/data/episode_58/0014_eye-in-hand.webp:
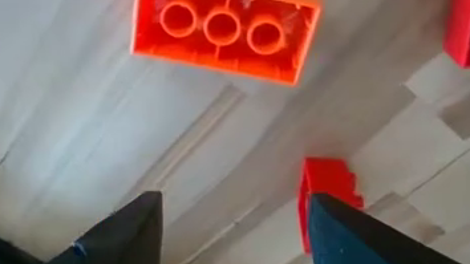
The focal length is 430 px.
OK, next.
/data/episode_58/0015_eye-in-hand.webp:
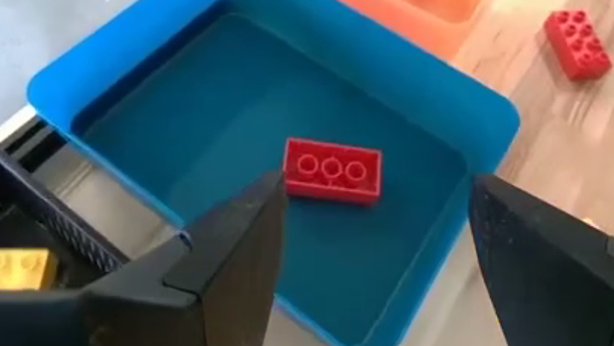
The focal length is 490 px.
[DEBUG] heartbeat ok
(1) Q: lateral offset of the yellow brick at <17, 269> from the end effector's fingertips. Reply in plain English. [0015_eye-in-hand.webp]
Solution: Best guess: 7.6 inches left.
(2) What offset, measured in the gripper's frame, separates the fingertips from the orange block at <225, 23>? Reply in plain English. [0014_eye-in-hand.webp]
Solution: Estimate: 0.1 inches left, 1.6 inches up and 2.8 inches forward.
